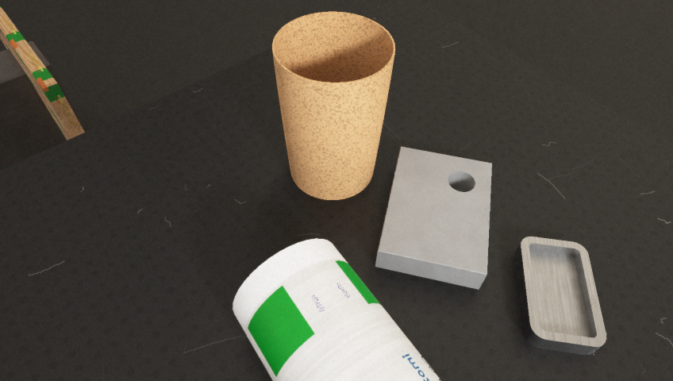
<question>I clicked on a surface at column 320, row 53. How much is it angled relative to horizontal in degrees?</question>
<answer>Roughly 88 deg.</answer>
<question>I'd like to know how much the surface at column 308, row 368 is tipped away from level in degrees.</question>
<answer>Roughly 38 deg.</answer>
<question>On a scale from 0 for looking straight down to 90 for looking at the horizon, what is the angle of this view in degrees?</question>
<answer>Roughly 39 deg.</answer>
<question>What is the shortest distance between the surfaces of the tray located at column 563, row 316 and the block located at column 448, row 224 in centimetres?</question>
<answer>Roughly 2 centimetres.</answer>
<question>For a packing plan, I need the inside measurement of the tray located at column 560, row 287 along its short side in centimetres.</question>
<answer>Roughly 3 centimetres.</answer>
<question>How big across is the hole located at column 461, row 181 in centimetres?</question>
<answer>Roughly 2 centimetres.</answer>
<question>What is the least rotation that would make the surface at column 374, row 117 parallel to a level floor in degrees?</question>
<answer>Roughly 88 deg.</answer>
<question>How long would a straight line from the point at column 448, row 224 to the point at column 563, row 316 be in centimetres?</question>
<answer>Roughly 9 centimetres.</answer>
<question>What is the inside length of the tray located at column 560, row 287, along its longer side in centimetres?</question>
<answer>Roughly 6 centimetres.</answer>
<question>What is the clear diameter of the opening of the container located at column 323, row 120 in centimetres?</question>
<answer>Roughly 7 centimetres.</answer>
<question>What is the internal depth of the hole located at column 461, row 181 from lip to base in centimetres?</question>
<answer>Roughly 2 centimetres.</answer>
